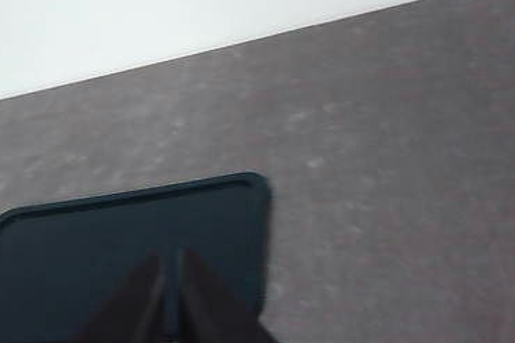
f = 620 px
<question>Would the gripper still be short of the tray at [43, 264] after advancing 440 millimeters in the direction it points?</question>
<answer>no</answer>
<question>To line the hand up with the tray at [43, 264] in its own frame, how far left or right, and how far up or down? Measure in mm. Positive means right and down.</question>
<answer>(-102, 225)</answer>
